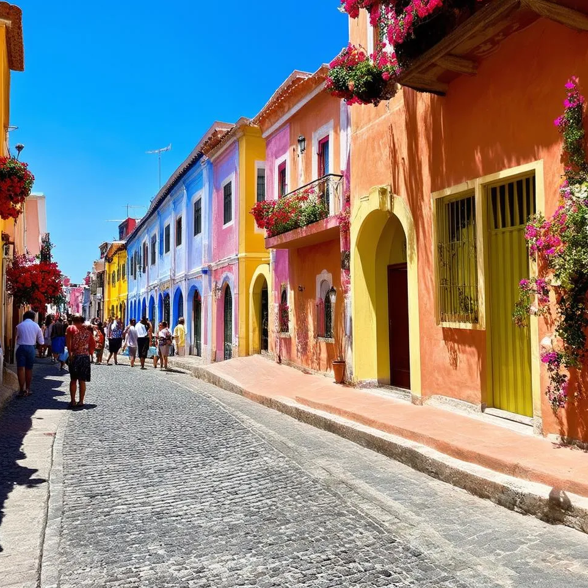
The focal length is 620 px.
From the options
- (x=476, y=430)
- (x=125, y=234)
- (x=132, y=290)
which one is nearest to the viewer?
(x=476, y=430)

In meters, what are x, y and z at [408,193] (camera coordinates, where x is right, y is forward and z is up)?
(1.76, 9.47, 1.55)

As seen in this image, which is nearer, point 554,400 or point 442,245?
point 554,400

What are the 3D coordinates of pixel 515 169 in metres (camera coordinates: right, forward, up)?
(2.52, 7.03, 1.42)

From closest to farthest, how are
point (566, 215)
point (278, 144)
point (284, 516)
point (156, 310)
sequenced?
point (284, 516) < point (566, 215) < point (278, 144) < point (156, 310)

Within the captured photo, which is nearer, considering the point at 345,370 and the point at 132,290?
the point at 345,370

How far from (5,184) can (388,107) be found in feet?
20.1

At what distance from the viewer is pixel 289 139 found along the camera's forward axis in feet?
51.8

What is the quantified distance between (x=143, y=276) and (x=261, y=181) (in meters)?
18.9

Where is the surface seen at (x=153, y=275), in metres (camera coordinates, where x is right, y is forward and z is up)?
(-7.58, 33.18, 0.99)

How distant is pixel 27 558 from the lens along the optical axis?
4130 millimetres

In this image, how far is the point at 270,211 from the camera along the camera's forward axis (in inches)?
579

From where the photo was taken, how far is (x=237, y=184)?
63.9 ft

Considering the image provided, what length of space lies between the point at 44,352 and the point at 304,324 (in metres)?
13.4

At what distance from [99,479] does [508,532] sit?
12.4 ft

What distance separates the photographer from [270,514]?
4942 millimetres

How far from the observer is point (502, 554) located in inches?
161

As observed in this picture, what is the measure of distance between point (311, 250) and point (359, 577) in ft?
37.0

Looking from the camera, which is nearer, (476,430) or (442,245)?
(476,430)

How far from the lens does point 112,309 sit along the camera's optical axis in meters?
51.2

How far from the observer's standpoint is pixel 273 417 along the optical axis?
10.0 metres

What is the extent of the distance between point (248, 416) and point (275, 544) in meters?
5.72

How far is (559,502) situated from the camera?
465 cm
